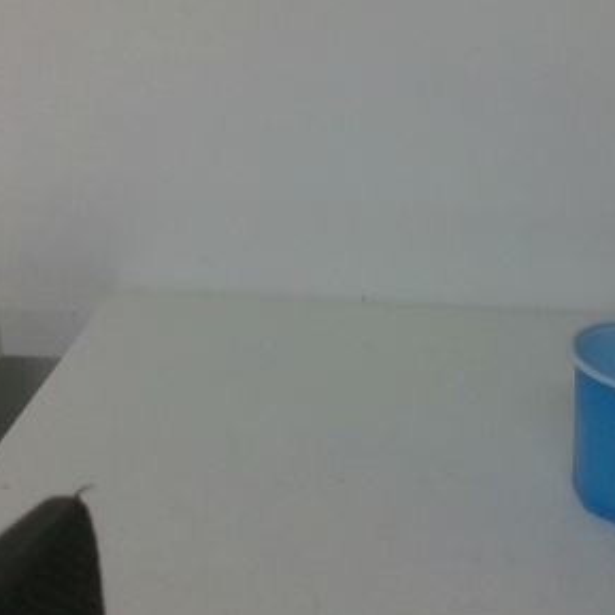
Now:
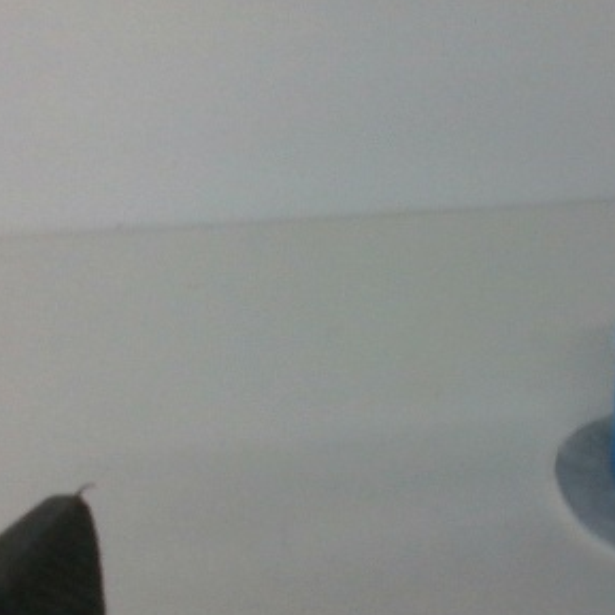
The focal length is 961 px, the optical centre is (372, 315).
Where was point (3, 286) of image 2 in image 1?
[259, 333]
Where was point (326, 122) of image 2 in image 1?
[568, 218]
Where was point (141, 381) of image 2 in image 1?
[378, 418]
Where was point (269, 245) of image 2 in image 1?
[500, 328]
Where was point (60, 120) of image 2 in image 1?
[331, 194]
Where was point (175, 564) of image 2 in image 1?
[407, 565]
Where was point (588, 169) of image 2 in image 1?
out of view
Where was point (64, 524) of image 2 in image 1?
on the gripper
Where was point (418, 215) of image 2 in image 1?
out of view
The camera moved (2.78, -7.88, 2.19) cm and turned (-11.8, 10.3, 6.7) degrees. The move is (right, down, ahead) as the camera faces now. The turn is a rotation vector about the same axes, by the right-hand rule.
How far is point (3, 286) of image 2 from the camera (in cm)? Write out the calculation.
Match in image 1: (259, 333)
Lens distortion: small
Without the rotation = (259, 333) rotated by (11.8, -10.3, -6.7) degrees = (66, 154)
Shift in y = 154 - 286 = -132 px
Pixels from centre = 154 - 315 = -161 px
Depth = (focal length * move down - pixels from centre * move ahead) / shift = (961 * (-7.88) - (-161) * 2.19) / (-132) = (-7572.68 - (-352.59)) / (-132) = -7220.09 / (-132) = 54.7 cm
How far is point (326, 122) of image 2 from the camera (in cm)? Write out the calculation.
Match in image 1: (568, 218)
Lens distortion: small
Without the rotation = (568, 218) rotated by (11.8, -10.3, -6.7) degrees = (372, 2)
Shift in y = 2 - 122 = -120 px
Pixels from centre = 2 - 315 = -313 px
Depth = (focal length * move down - pixels from centre * move ahead) / shift = (961 * (-7.88) - (-313) * 2.19) / (-120) = (-7572.68 - (-685.47)) / (-120) = -6887.21 / (-120) = 57.4 cm
